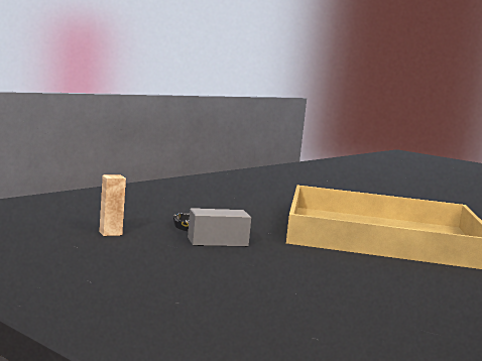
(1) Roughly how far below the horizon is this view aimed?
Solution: approximately 10°
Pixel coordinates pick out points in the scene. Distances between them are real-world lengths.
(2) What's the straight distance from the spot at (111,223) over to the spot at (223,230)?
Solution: approximately 12 cm
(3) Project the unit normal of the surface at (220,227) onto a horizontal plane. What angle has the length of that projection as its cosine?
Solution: approximately 0°
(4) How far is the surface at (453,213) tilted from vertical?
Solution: approximately 0°
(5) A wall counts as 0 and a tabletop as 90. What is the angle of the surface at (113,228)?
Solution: approximately 0°
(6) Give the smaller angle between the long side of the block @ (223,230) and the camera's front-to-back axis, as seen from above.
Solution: approximately 74°
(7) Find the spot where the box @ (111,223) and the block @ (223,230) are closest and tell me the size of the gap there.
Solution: approximately 7 cm
